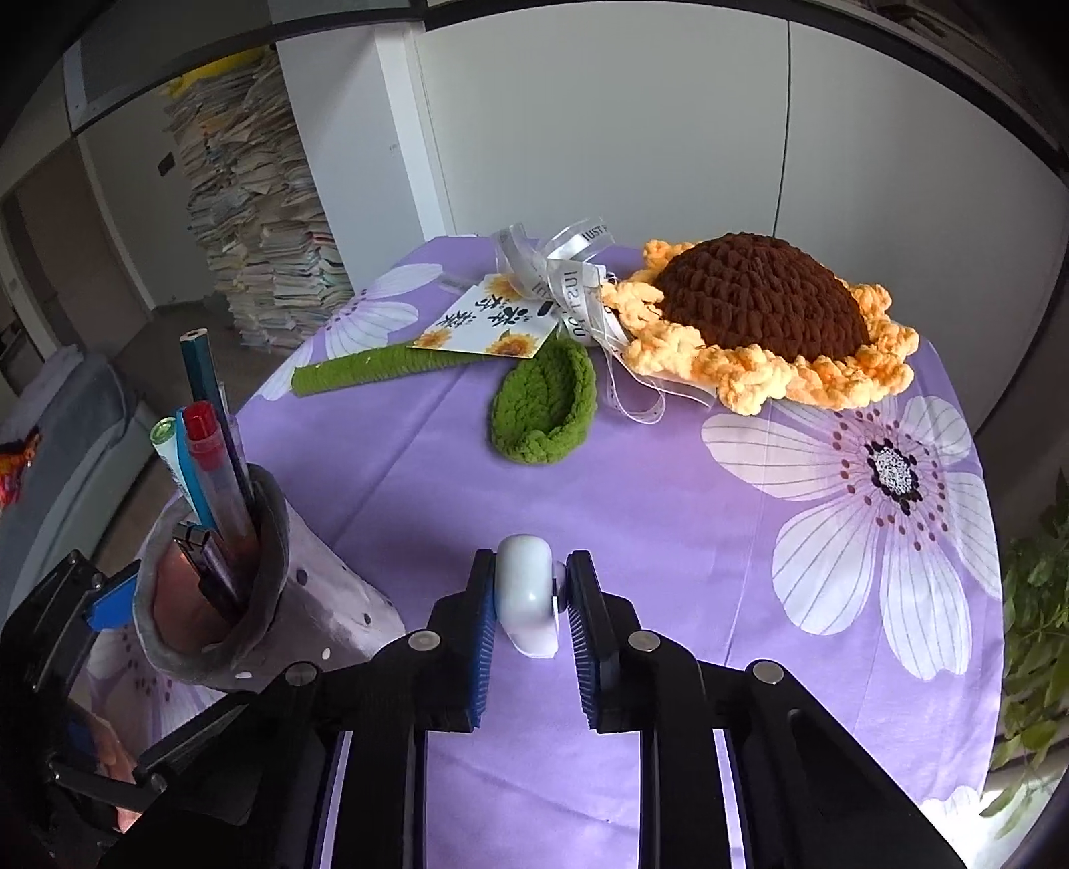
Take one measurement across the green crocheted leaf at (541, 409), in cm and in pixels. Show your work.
Actual span ≈ 6.8 cm
Edges: (497, 453), (591, 362)
Apparent span = √((591 − 497)² + (453 − 362)²) = 131 px
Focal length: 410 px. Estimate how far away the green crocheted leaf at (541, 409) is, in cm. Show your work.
Depth = focal length × actual span ÷ apparent span = 410 × 6.8 ÷ 131 = 21.3 cm
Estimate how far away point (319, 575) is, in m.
0.110
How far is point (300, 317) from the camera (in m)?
1.076
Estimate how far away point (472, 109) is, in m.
0.450
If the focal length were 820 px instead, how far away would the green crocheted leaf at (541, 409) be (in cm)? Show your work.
Depth = focal length × actual span ÷ apparent span = 820 × 6.8 ÷ 131 = 42.6 cm
